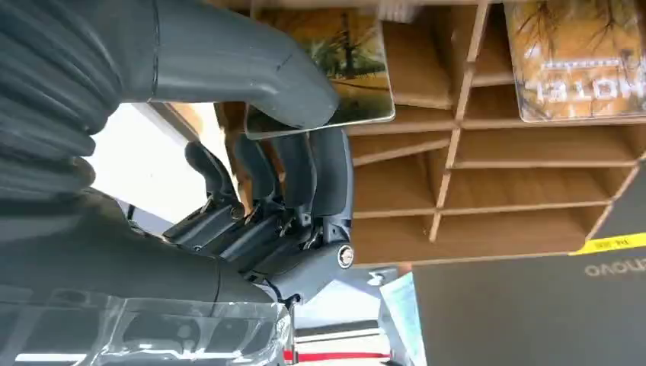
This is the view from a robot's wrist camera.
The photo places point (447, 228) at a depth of 21.6cm.
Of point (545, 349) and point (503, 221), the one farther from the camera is point (545, 349).
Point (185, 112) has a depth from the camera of 25.3cm.
